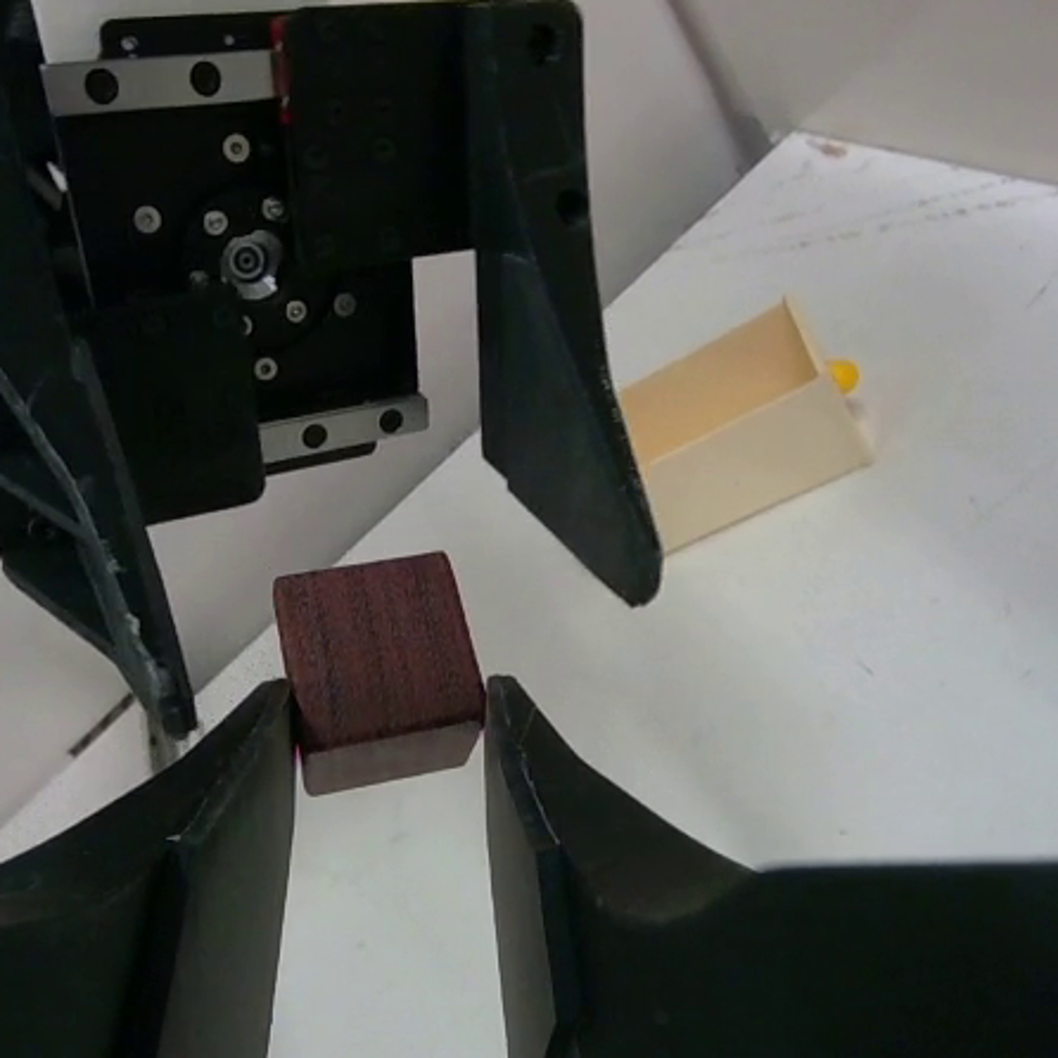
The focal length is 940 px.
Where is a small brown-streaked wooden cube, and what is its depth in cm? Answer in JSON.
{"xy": [378, 646], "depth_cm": 14.5}
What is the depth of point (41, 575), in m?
0.19
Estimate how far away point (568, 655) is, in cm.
56.2
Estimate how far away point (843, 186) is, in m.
0.64
